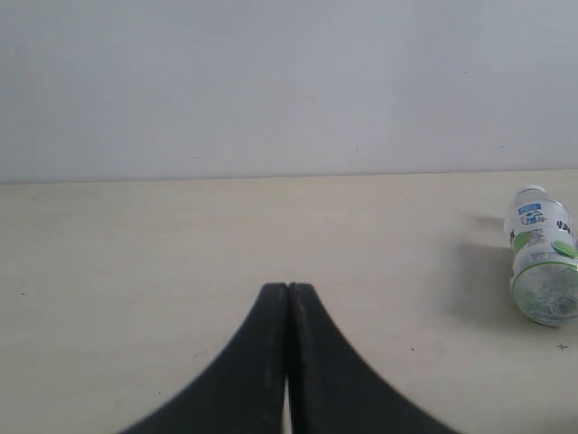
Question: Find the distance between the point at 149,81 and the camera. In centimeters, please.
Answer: 63.9

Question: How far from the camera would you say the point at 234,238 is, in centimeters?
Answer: 55.6

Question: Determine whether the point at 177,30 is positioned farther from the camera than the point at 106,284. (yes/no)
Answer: yes

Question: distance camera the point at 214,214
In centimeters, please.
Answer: 61.1

